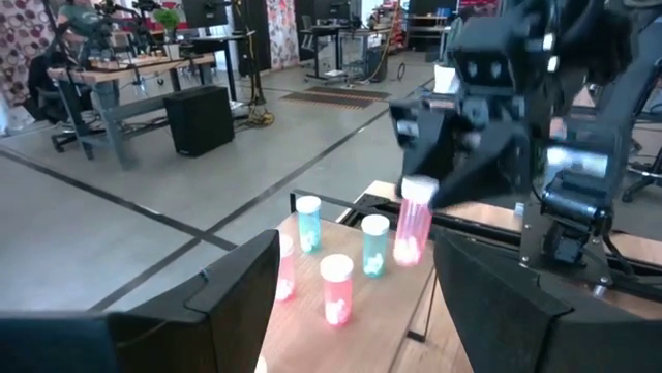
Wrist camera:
In the image from the wrist camera, what shift lines the gripper up on the white cap at (336, 264) in inches?
Pointing the fingers straight at the white cap at (336, 264) calls for a shift of 0.3 in to the left and 3.8 in down.

How far do I need to slide sideways to line up with the pink bottle at (419, 185) in inches?
I need to move sideways to line up with the pink bottle at (419, 185), and the move is 1.9 in to the right.

How far is it, along the gripper's heading, from the fingertips to the pink bottle at (419, 185) in inches?
The approach depth from the fingertips to the pink bottle at (419, 185) is about 4.8 in.

How far forward until the jaws are level with the white cap at (336, 264) in inches?
Moving straight along its axis, the tool tip reaches the level of the white cap at (336, 264) after 5.5 in.

